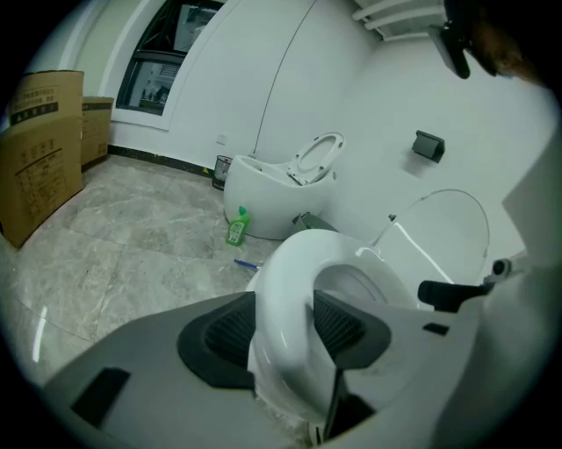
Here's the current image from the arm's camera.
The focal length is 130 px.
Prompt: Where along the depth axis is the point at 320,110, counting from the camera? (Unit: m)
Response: 1.118

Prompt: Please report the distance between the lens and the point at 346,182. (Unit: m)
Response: 0.982

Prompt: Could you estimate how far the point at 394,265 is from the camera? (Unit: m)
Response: 0.374

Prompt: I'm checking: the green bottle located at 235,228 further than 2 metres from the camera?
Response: Nope

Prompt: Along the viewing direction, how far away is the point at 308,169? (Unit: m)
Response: 0.786

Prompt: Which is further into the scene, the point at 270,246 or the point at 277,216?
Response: point at 270,246

